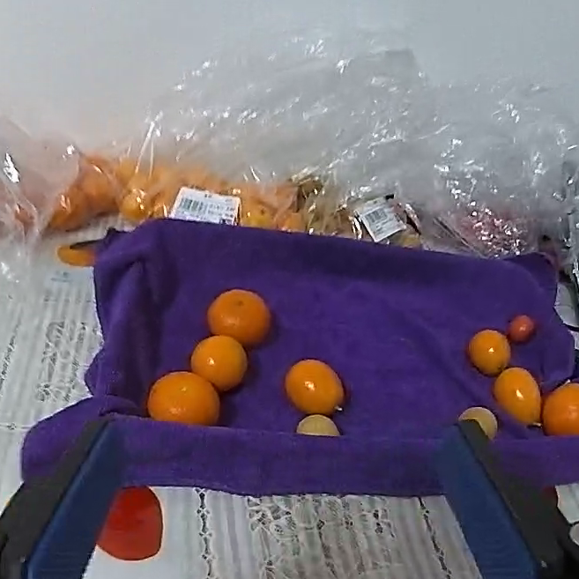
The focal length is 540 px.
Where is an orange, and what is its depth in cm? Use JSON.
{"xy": [181, 396], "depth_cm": 28.7}
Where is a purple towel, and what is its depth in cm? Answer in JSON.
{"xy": [391, 315], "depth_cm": 42.0}
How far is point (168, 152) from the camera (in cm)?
48.3
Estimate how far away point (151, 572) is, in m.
0.23
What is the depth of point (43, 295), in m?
0.38
